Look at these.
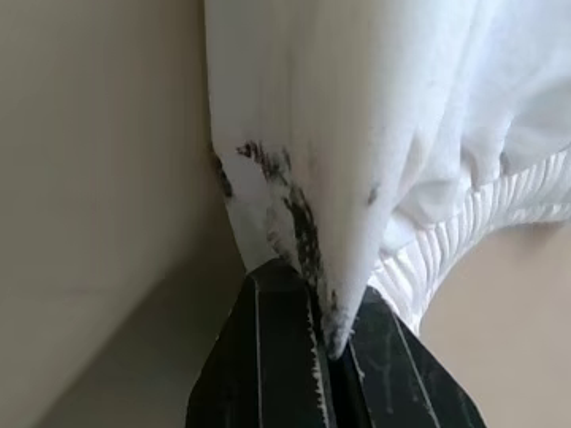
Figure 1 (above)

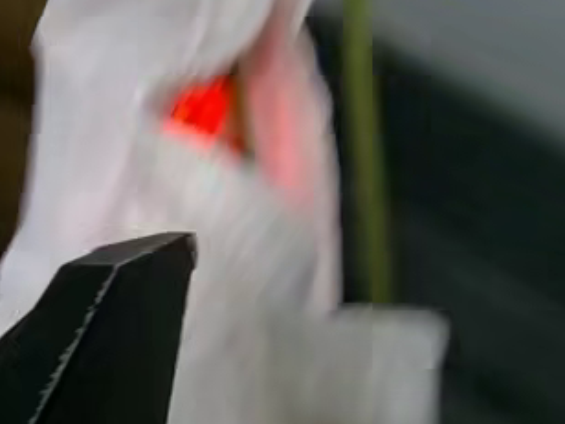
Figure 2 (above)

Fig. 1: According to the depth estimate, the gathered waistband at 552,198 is 146 millimetres from the camera.
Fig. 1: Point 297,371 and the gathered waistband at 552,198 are 104 millimetres apart.
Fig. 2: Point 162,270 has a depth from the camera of 94 millimetres.
